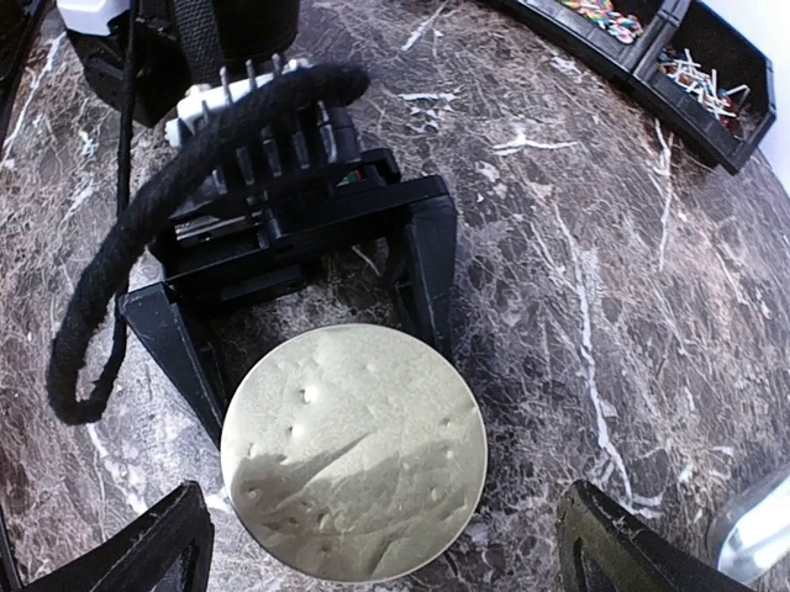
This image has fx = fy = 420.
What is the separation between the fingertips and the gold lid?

approximately 29 millimeters

